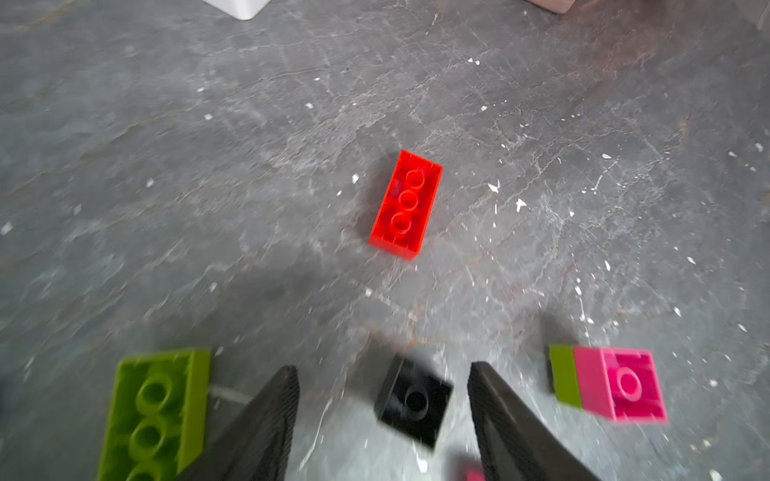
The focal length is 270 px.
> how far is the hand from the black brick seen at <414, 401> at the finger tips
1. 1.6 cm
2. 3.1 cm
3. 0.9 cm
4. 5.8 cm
4.
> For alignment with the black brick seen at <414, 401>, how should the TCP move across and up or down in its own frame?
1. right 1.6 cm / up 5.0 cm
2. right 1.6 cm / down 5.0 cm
2.
